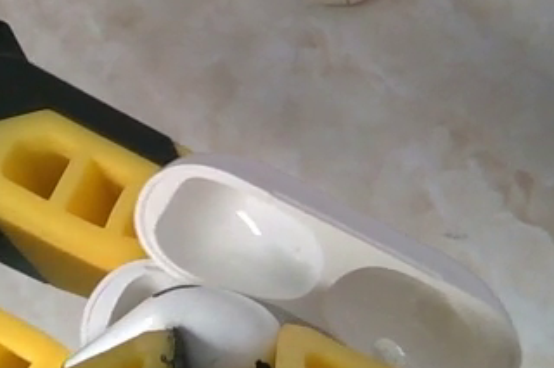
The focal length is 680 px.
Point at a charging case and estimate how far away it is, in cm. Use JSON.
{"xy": [224, 220], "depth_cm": 10.4}
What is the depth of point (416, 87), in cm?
35.6
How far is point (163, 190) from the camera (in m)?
0.100
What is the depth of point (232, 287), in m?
0.102
